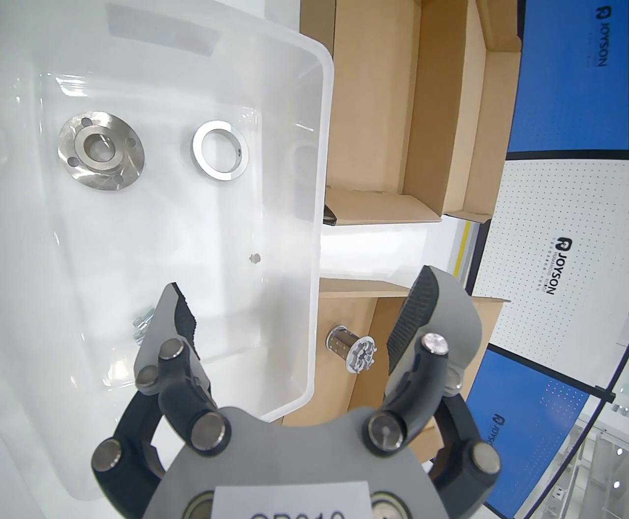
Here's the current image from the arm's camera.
* **range point (503, 79) to the flanged steel disc at (101, 151):** 0.629 m
* **point (125, 152)/point (356, 318) closer to camera:** point (125, 152)
* **far object the flanged steel disc at (101, 151) vs the splined metal hub at (351, 350):** the splined metal hub
* **point (324, 257) depth value:** 0.332 m
* **distance between the splined metal hub at (351, 350) and point (489, 273):** 1.990 m
